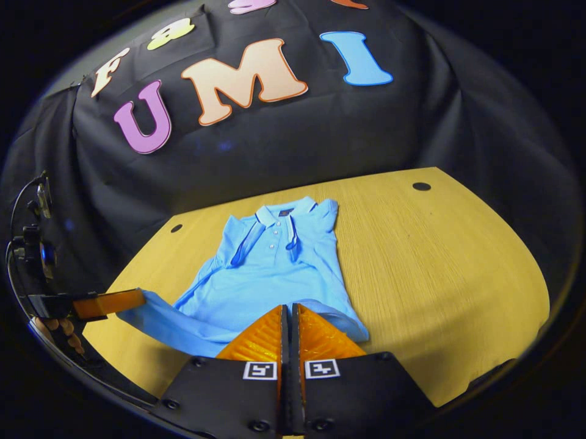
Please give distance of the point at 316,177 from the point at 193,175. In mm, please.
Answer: 425
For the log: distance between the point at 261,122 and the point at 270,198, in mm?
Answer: 281
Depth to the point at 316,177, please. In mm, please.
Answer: 630
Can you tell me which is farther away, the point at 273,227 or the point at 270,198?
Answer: point at 270,198
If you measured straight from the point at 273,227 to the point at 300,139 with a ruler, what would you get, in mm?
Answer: 320
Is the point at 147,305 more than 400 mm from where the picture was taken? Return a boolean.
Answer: False
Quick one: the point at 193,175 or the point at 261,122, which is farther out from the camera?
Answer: point at 193,175
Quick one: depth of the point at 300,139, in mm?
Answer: 553
